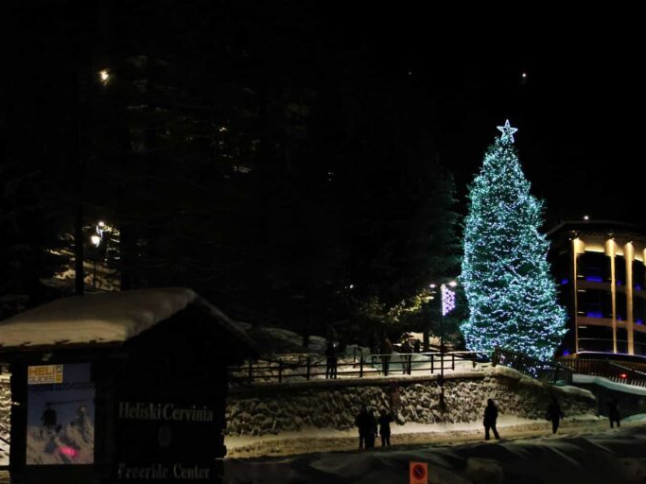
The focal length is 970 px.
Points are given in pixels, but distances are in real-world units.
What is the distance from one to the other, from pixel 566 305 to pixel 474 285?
61.9 feet

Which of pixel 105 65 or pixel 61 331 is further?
pixel 105 65

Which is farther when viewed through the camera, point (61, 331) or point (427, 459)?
point (427, 459)

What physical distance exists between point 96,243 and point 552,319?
2358cm

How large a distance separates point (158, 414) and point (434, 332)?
45.8 meters

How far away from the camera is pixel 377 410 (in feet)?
122

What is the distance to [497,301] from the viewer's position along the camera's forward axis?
51107 mm

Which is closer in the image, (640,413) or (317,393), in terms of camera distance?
(317,393)

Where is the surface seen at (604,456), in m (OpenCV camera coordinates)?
(6.00, 4.56, 20.73)

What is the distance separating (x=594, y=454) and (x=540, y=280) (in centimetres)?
3153

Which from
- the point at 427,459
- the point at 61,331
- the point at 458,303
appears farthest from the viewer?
the point at 458,303

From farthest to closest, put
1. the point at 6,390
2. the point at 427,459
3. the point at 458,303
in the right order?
the point at 458,303
the point at 6,390
the point at 427,459

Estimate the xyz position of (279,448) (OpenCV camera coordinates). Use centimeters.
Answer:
(-149, 707, 3331)

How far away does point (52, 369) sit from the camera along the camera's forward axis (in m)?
14.5

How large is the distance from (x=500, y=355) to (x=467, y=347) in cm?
761

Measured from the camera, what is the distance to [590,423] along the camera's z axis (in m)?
41.4

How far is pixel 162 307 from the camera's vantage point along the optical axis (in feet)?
47.8

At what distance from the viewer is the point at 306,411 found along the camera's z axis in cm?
3541

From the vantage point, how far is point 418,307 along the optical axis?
52976 mm

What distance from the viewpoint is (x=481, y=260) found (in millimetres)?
52763

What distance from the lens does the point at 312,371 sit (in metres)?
39.6

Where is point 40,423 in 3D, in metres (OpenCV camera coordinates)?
(-4.24, 2.71, 14.58)

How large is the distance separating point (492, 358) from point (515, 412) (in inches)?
127
